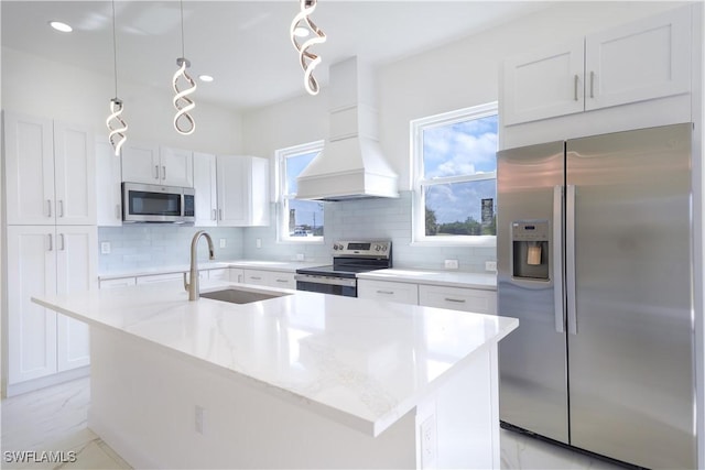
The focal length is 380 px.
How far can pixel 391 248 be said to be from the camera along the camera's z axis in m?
3.85

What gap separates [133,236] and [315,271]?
6.99 feet

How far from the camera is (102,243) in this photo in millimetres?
3947

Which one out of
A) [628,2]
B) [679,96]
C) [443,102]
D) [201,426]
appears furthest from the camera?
[443,102]

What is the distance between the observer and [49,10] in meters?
2.80

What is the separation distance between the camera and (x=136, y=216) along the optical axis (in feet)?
12.5

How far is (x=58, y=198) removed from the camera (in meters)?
3.29

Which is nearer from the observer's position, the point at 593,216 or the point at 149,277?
the point at 593,216

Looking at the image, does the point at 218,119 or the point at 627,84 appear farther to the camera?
the point at 218,119

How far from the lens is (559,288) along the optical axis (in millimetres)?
2168

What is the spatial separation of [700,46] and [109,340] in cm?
357

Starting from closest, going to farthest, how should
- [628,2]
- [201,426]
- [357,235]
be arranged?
[201,426]
[628,2]
[357,235]

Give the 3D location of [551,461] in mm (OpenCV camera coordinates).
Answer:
(1109, 1265, 2139)

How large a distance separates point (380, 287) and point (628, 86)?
6.98 ft

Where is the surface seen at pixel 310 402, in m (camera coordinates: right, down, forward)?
(-0.10, 0.38, 0.87)

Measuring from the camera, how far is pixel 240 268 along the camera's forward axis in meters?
4.43

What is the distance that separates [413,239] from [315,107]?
2.01 metres

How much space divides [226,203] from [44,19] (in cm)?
234

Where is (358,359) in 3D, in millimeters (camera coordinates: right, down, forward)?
(18, 368, 1135)

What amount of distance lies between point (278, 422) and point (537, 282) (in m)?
1.67

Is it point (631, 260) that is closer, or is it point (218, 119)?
point (631, 260)

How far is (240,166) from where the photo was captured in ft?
15.7

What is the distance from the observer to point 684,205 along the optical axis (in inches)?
72.4
